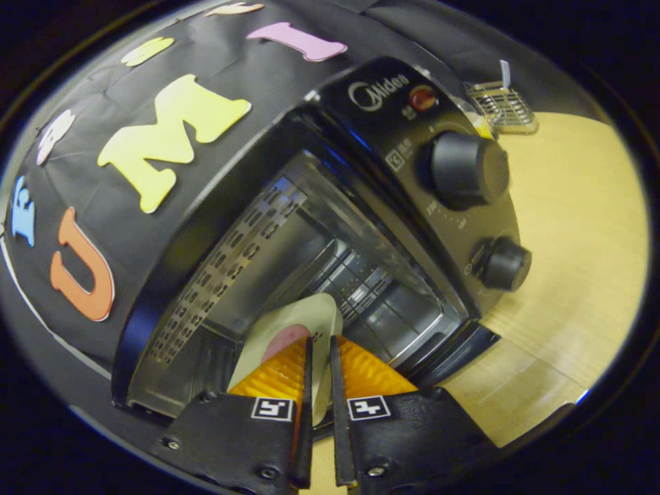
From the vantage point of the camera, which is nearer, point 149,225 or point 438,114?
point 438,114

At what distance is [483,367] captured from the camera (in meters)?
0.112

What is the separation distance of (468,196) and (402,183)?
0.026 meters

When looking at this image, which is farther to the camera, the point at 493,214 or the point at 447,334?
the point at 447,334

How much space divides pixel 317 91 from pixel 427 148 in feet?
0.148

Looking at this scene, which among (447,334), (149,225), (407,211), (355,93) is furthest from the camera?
(149,225)

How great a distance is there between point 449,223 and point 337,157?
0.055m

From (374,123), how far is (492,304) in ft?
0.498

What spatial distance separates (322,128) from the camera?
2.42 inches

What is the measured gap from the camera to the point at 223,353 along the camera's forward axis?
0.248 meters

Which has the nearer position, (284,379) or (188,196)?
(284,379)

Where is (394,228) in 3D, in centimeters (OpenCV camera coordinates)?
(2.6, -0.9, 8.8)

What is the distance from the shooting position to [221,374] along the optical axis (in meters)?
0.206

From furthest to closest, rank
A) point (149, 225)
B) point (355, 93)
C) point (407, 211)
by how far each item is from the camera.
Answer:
1. point (149, 225)
2. point (407, 211)
3. point (355, 93)

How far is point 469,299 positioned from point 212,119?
0.536 metres

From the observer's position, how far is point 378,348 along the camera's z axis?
6.44 inches

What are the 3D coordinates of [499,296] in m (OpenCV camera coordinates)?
(0.125, 0.040, 0.122)

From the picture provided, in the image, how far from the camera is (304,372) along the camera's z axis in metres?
0.093

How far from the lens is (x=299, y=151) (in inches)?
2.64

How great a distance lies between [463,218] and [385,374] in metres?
0.089

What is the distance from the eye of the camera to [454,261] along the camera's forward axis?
0.092 meters

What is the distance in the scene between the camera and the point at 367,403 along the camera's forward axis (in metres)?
0.060

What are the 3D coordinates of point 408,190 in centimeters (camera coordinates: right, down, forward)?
(2.7, -2.2, 7.1)
